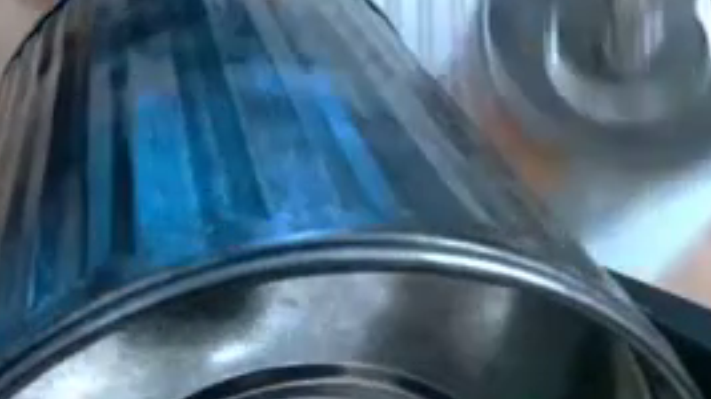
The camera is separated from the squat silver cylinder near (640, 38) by 22.8 cm.
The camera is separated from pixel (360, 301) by 7.6 cm.
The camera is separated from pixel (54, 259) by 7.0 cm.
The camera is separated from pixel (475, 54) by 23.2 cm.
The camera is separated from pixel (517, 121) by 22.2 cm.
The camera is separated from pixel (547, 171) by 24.6 cm.
